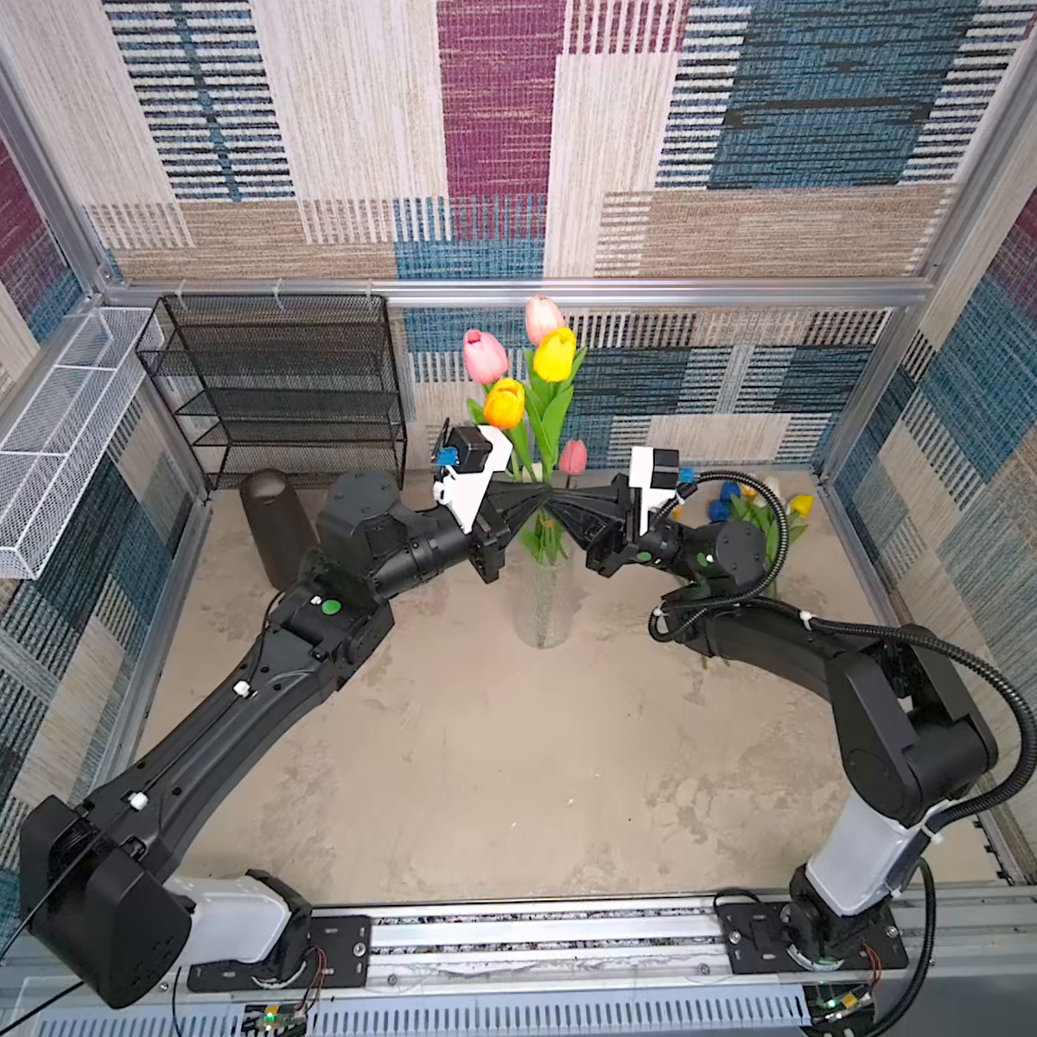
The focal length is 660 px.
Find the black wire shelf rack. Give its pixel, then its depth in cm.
(302, 388), 113.0 cm
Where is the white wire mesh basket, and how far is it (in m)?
(4, 520), 0.714 m
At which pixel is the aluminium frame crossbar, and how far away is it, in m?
(907, 292), 0.992 m
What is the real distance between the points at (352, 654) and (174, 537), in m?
0.800
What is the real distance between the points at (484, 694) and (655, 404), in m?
0.605
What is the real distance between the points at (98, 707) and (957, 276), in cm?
137.7
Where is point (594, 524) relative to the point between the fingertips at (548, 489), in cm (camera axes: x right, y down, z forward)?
5.5, 3.4, 5.4
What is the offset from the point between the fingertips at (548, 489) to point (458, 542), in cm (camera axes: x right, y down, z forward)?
-8.6, 5.2, -5.7
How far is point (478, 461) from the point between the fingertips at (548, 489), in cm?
12.5
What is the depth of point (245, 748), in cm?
55.0
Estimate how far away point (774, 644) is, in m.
0.608
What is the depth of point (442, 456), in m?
0.533
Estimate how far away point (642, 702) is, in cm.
95.0
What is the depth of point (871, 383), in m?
1.114
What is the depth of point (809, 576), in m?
1.092
